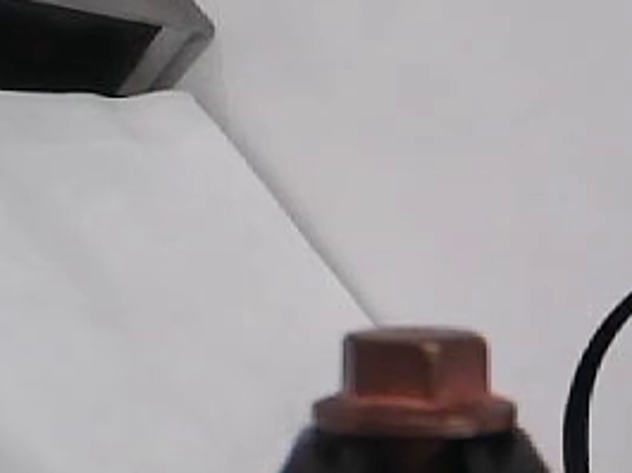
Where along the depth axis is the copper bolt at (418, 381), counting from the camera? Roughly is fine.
109 millimetres
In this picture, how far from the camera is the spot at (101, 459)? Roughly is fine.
619 millimetres
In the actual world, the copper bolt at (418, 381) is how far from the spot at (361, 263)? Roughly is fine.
827 millimetres
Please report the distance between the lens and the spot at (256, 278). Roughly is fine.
861 millimetres
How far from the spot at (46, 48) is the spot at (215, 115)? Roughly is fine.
176 millimetres
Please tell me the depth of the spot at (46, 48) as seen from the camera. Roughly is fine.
867 millimetres
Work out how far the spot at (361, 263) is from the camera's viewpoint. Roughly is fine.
936 millimetres
